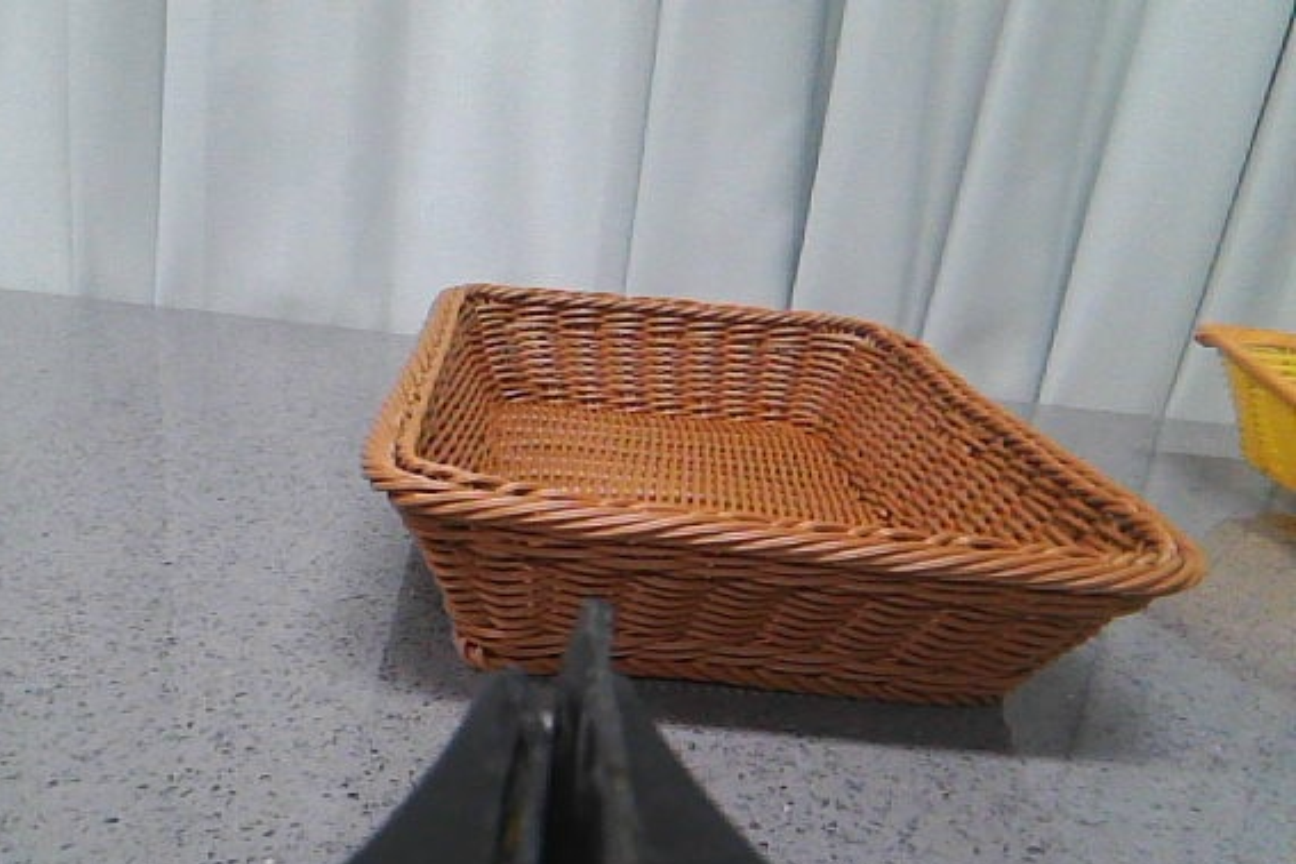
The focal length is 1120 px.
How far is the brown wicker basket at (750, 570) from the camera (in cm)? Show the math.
Physical span: about 23.9 cm
Edges: (365, 465), (1181, 532)
Apparent span = sqrt((1181 - 365)^2 + (532 - 465)^2) = 819 px
Depth = focal length * physical span / apparent span = 1120 * 23.9 / 819 = 32.7 cm
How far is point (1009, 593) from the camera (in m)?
0.303
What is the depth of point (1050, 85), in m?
0.734
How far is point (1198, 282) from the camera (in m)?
0.777
